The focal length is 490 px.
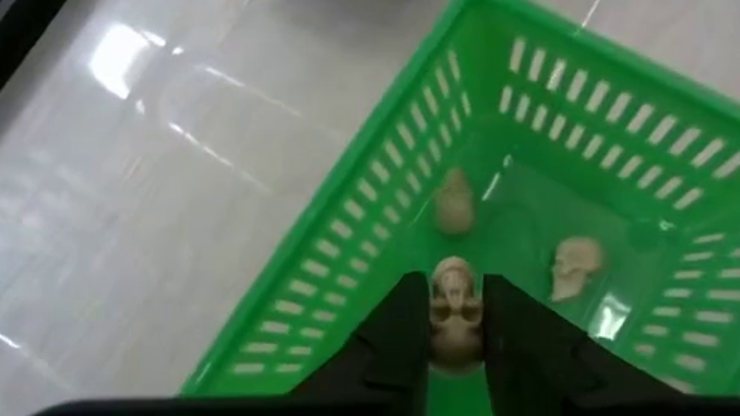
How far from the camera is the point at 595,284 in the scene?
164 mm

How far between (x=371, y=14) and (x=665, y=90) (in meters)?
0.129

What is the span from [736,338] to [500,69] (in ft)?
0.328

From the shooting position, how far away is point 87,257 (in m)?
0.213

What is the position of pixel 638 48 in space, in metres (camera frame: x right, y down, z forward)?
(0.106, -0.063, 0.182)

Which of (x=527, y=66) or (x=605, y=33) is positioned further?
(x=605, y=33)

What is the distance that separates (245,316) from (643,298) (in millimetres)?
130

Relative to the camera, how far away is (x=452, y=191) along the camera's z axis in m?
0.171

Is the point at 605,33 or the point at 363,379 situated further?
the point at 605,33

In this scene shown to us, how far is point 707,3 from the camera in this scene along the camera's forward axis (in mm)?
181

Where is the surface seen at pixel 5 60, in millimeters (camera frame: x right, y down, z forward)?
(-169, -68, 239)

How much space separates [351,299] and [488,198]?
6.2 cm

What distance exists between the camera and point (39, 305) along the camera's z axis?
0.212 m

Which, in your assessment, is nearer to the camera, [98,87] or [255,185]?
[255,185]

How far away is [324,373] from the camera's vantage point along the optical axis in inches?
2.55

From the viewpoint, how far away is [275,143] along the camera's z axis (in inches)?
8.12

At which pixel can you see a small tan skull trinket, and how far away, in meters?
(451, 302), 0.101 meters

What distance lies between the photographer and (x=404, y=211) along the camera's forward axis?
169 mm
